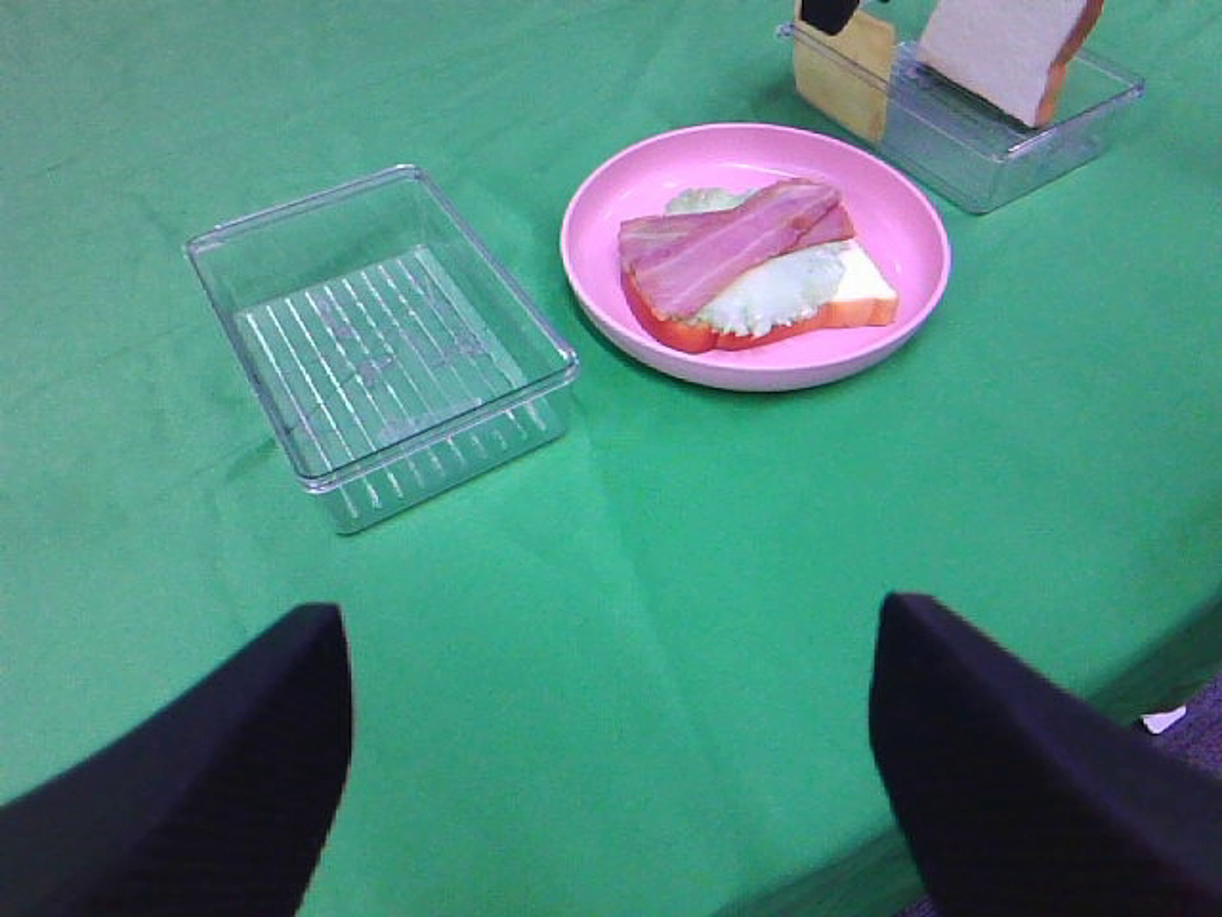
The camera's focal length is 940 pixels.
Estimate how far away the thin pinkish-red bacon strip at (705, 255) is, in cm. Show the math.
Actual size ≈ 12.9 cm
Edges: (625, 277), (849, 218)
Apparent size = √((849 - 625)² + (277 - 218)²) = 232 px
Distance from the camera = focal length · actual size / apparent size = 940 · 12.9 / 232 = 52.3 cm
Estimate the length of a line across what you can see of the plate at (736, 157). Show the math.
Actual size ≈ 20.7 cm
Edges: (561, 247), (948, 267)
Apparent size = √((948 - 561)² + (267 - 247)²) = 388 px
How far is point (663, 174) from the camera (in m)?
0.579
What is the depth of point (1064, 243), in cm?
55.8
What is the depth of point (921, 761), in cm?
10.6
